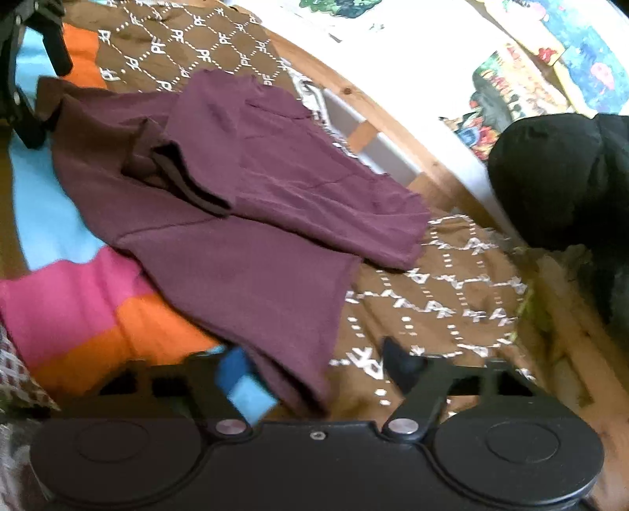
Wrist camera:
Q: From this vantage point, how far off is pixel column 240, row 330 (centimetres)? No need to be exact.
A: Approximately 15 cm.
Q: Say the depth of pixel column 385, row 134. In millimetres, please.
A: Roughly 632 mm.
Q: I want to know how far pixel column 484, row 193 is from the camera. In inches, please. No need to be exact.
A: Pixel column 484, row 193 sits about 26 in away.
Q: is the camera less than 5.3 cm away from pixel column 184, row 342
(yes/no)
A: No.
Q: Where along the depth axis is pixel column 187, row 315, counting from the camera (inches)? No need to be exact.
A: I'd say 5 in.
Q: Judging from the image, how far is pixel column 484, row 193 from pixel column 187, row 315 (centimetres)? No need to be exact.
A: That's roughly 76 cm.
